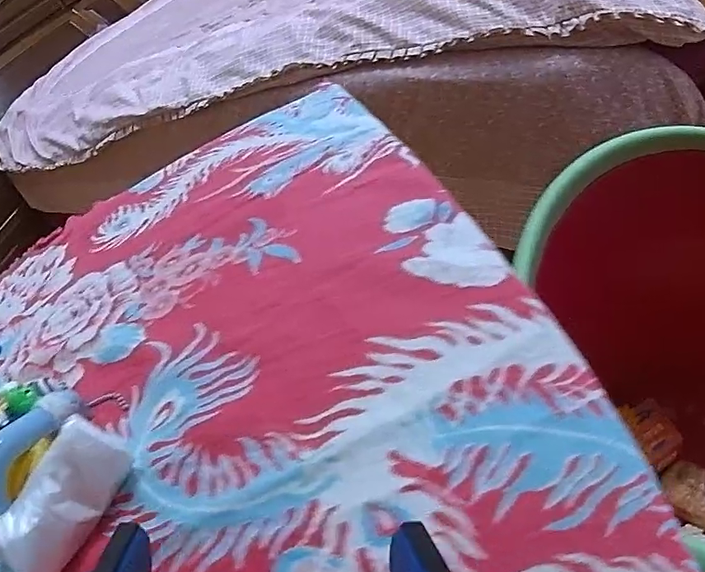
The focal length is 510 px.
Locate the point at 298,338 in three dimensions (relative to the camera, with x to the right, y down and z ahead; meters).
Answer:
(-0.021, 0.021, 0.200)

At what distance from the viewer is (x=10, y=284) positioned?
1.228 feet

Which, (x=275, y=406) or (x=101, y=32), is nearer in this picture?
(x=275, y=406)

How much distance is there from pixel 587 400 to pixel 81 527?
187mm

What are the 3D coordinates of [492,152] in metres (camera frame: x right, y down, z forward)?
(0.192, -0.188, 0.661)

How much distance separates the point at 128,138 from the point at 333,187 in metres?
0.938

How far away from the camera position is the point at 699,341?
318mm

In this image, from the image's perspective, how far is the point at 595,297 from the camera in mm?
295

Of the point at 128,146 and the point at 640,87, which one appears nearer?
the point at 640,87

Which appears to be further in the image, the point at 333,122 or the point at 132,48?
the point at 132,48

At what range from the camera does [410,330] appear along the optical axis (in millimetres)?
184

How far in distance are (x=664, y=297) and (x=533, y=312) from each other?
8.03 inches

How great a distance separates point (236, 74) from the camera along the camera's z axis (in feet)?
2.729

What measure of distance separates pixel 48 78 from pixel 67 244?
171.7 centimetres

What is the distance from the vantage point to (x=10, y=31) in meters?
1.617

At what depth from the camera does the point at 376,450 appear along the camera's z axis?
153 mm

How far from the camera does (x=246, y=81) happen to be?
0.819 metres
